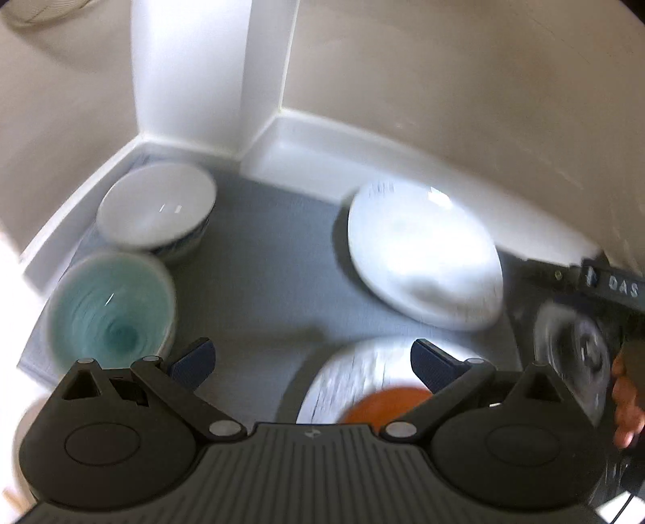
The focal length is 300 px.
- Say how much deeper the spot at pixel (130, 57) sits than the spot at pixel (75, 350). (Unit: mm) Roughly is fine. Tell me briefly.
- About 41 mm further away.
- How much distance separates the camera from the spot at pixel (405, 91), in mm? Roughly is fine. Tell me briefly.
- Maybe 342 mm.
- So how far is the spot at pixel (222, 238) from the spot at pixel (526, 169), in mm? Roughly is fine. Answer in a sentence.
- My estimate is 473 mm.
